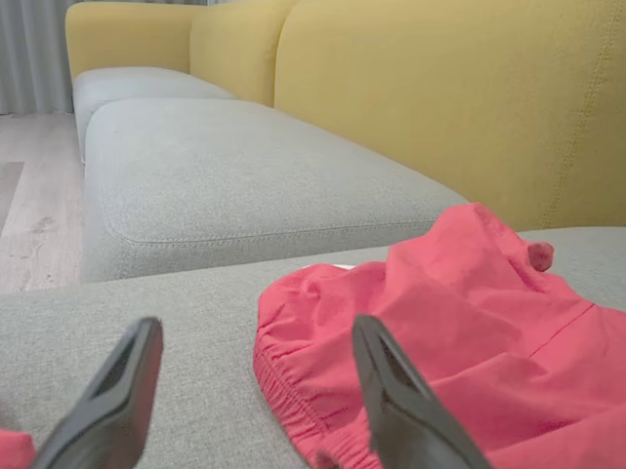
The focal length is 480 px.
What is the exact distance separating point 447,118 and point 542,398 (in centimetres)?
75.6

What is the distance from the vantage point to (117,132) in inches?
38.54

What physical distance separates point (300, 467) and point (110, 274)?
0.414 m

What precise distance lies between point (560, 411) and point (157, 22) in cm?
271.0

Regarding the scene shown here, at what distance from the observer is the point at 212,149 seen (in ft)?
2.608

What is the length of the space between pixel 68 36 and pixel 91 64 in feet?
0.566

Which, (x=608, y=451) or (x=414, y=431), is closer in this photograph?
(x=414, y=431)

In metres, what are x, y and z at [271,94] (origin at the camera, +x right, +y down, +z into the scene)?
(-0.140, -0.465, 1.650)

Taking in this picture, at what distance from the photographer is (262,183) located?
2.168 feet

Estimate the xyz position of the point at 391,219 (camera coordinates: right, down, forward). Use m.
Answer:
(0.101, -0.017, 0.650)

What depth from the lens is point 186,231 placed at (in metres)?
0.546

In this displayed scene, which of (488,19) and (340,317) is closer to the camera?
(340,317)

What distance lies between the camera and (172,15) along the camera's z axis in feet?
8.227

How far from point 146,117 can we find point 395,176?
2.028ft

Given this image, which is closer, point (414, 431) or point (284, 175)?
point (414, 431)

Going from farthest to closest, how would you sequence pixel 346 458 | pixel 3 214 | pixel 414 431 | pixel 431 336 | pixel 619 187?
pixel 3 214 > pixel 619 187 > pixel 431 336 > pixel 346 458 > pixel 414 431

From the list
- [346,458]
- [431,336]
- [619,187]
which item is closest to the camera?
[346,458]

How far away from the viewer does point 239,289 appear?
13.44 inches

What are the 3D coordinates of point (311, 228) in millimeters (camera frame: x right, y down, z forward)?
(-3, -6, 601)

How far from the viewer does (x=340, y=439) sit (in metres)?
0.180

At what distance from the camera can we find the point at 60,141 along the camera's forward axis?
234.1cm

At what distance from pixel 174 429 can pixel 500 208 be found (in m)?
0.700

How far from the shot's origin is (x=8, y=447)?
14.0cm
